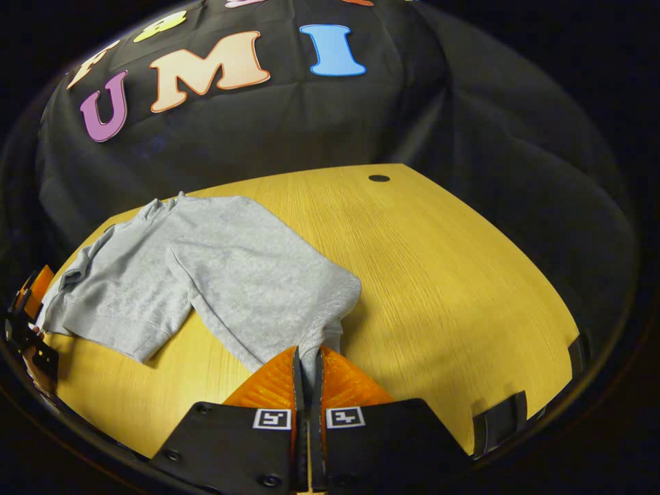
Q1. How far from the camera would you say the sleeve at (272, 292) is, in mm? Answer in a sentence.
A1. That's 237 millimetres.

Q2. How far from the camera would you say point (180, 194) is, in mm? Answer in a sentence.
A2. That's 529 millimetres.

Q3. How far from the camera would you say point (247, 223) is, in mm? Answer in a sentence.
A3. That's 363 millimetres.

Q4. How far from the camera would you say the garment at (141, 295) is, in mm? Answer in a sentence.
A4. That's 223 millimetres.

Q5. How far from the camera would you say point (273, 378) is, in mm? Answer in a sentence.
A5. That's 93 millimetres.

Q6. How far from the camera would you say point (227, 157) is, in mm? Answer in a sentence.
A6. That's 567 millimetres.

Q7. Determine whether point (360, 201) is located at a distance greater than 550 millimetres from the camera. Return a boolean.
A7. false

Q8. how far away is point (353, 130) from the camera in this shot
(in mm) Tell me briefly.
A8. 580 millimetres.

